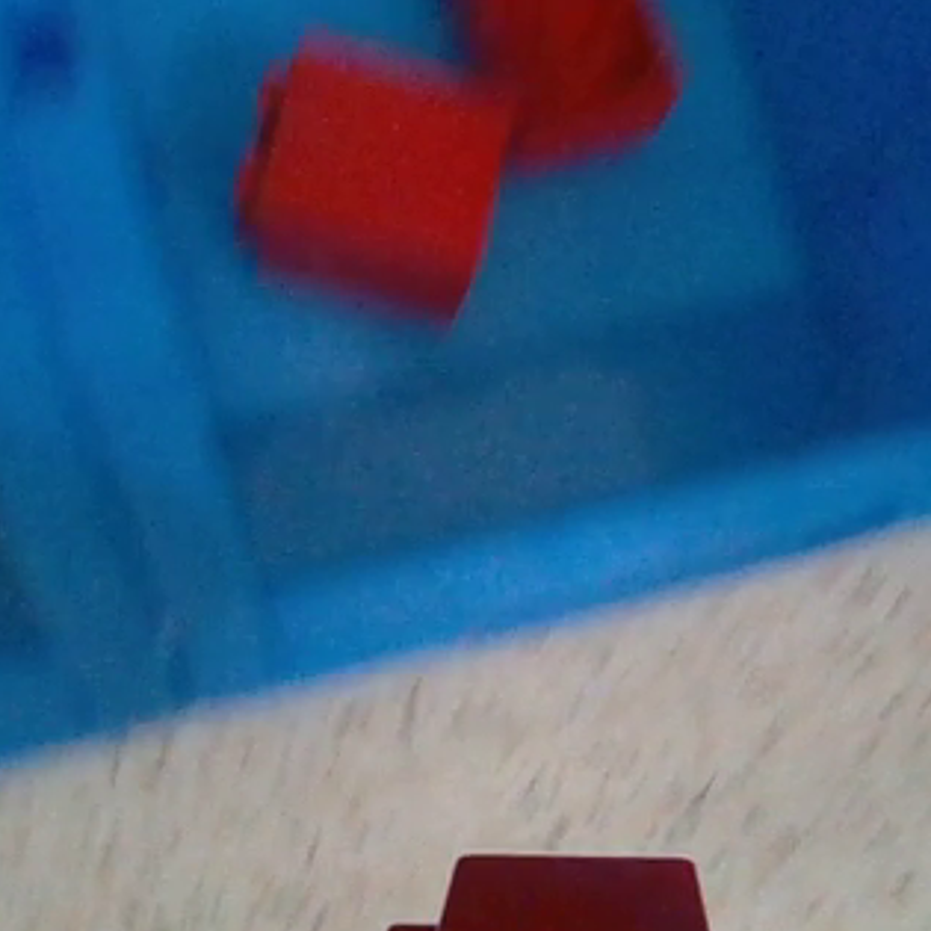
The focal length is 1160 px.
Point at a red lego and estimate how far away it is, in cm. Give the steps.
Position in the image: (376, 161)
Endpoints: (258, 140), (491, 207)
Size in the image = √((491 − 258)² + (207 − 140)²) = 242 px
Real size ≈ 4.1 cm
Depth = focal length × real size ÷ size in the image = 1160 × 4.1 ÷ 242 = 19.7 cm
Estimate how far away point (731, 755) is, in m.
0.233
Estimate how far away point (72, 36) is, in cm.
10.9
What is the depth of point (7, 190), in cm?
10.6
